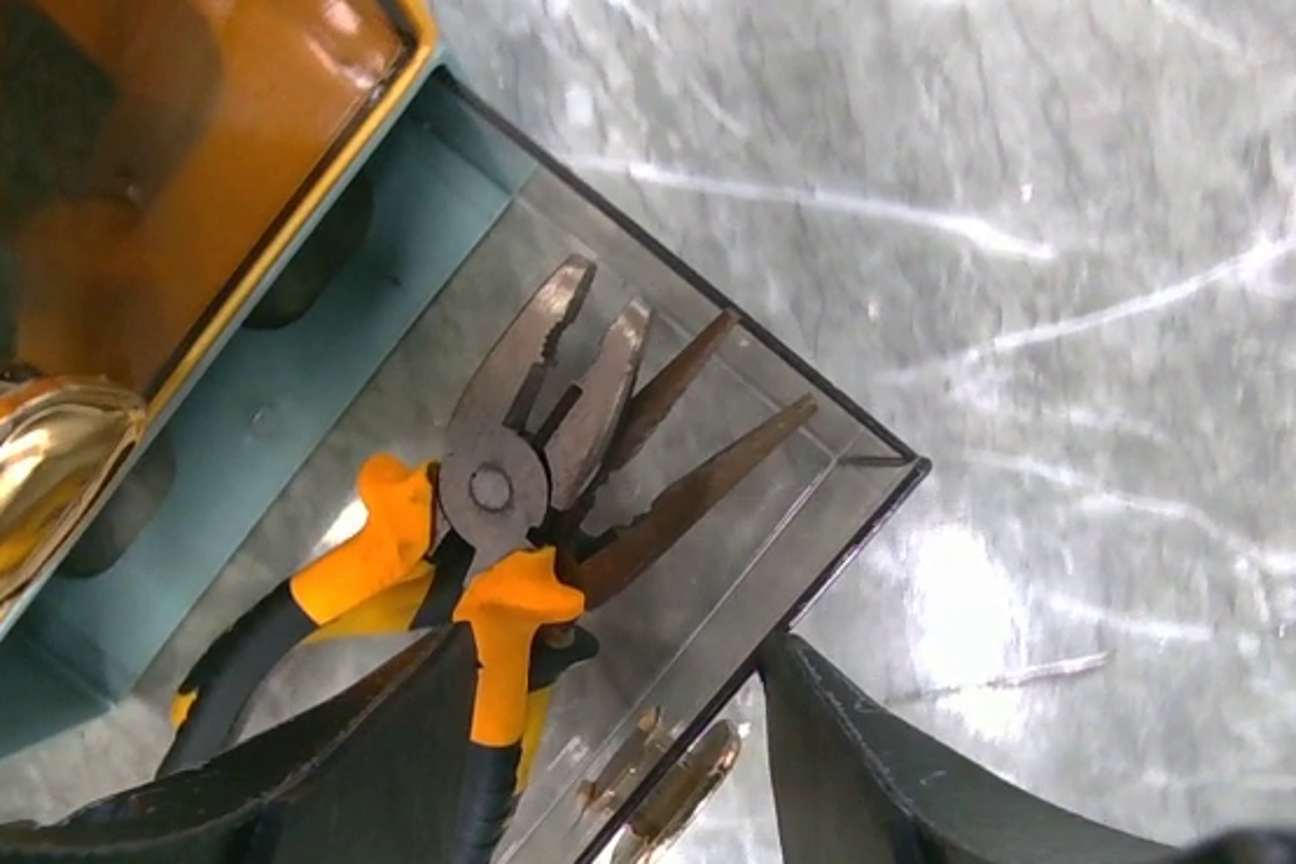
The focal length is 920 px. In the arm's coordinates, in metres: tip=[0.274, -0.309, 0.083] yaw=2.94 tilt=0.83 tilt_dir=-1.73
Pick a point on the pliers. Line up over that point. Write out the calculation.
Pliers: pixel (475, 538)
Going straight down, the gripper lands at: (648, 601)
Gap right in the image: about -0.032 m
Gap up in the image: about 0.016 m
Image right, in the arm's axes = (cos(yaw), sin(yaw)) = (cos(2.94), sin(2.94)) = (-0.980, 0.200)
Image up, in the arm's axes = (-sin(yaw), cos(yaw)) = (-0.200, -0.980)
Move = gap right * image right + gap up * image up = -0.032 * (-0.980, 0.200) + 0.016 * (-0.200, -0.980) = (0.028, -0.022) m
New position = tip + move = (0.274, -0.309) + (0.028, -0.022) = (0.302, -0.331) m
Length of the move = sqrt(0.028^2 + (-0.022)^2) = 0.036 m
Lined up already (within 0.02 m)? 0.036 >= 0.02, so no
